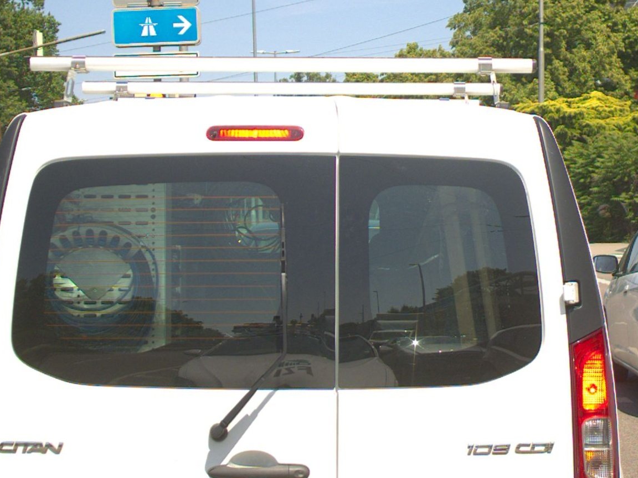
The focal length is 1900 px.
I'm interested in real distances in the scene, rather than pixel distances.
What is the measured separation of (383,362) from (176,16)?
22.2 m

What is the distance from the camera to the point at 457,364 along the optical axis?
5.03 metres

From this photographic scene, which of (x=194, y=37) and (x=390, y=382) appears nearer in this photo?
(x=390, y=382)

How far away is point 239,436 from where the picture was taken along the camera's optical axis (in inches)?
170

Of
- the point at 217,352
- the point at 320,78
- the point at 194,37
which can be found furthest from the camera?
the point at 194,37

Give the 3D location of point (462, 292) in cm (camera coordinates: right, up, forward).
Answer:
(36, -13, 478)

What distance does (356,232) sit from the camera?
4361mm

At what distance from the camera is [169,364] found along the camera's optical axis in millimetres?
4592

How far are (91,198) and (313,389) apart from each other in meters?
0.72

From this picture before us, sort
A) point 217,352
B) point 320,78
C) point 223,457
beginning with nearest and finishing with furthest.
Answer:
point 223,457
point 320,78
point 217,352

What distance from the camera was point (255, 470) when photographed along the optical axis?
4390 millimetres

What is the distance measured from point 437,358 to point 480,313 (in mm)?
600

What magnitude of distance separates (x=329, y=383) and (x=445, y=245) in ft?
2.52

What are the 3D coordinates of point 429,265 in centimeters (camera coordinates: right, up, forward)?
(30, -7, 511)

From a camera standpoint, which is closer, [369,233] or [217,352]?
[369,233]

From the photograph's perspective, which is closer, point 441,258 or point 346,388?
point 346,388

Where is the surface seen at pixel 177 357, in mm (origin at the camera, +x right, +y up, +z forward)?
(-334, -279, 4496)

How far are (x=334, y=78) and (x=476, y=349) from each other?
0.77 metres

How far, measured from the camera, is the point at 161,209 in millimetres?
4828

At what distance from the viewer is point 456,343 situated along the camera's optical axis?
4976mm

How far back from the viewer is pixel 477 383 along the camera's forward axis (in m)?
4.38

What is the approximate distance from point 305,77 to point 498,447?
101 cm

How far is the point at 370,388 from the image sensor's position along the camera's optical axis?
4.28 metres
